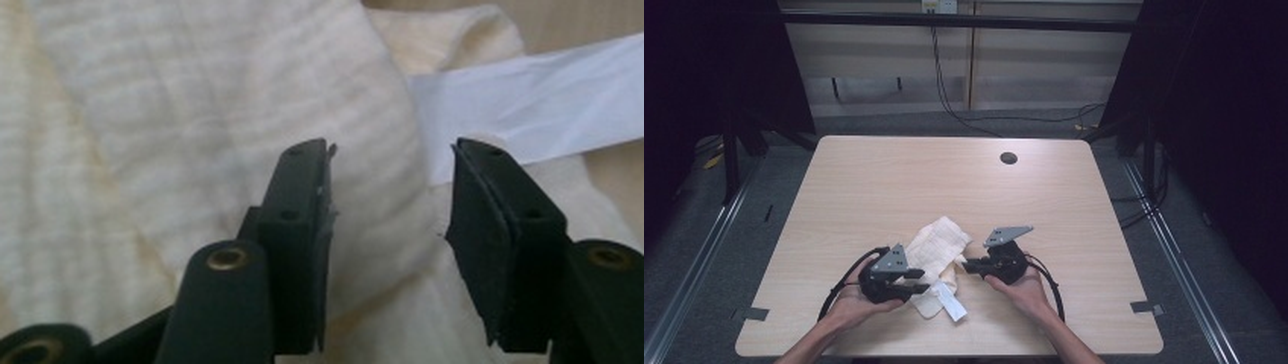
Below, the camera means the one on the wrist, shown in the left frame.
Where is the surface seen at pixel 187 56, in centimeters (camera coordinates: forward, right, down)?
(11.2, -3.1, -2.9)

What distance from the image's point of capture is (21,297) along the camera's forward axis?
0.098 meters

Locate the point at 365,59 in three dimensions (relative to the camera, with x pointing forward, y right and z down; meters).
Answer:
(0.117, 0.011, -0.030)

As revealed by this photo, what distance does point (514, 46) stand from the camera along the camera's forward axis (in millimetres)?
148

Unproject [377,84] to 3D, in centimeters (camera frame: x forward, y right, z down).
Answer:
(11.3, 1.3, -2.3)

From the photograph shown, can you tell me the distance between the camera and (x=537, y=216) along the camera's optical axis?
0.231 feet

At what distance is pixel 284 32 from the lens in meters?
0.122

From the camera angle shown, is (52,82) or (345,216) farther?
(52,82)

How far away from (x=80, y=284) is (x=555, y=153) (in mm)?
108

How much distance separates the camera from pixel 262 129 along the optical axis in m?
0.110

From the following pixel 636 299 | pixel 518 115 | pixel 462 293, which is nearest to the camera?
pixel 636 299

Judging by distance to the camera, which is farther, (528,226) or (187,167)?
(187,167)

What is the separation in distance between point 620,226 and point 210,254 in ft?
0.326

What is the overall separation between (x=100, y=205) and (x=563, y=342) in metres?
0.089

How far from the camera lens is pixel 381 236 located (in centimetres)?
9.9

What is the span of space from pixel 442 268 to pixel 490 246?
24mm

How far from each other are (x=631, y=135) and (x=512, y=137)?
0.099 feet

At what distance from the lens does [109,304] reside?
0.323 feet

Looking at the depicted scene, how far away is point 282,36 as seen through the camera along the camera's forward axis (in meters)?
0.121

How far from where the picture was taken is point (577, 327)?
6.4 cm

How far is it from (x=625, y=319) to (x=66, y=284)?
0.095 metres

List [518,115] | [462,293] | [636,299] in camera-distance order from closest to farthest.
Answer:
[636,299]
[462,293]
[518,115]

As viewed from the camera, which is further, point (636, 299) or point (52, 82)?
point (52, 82)
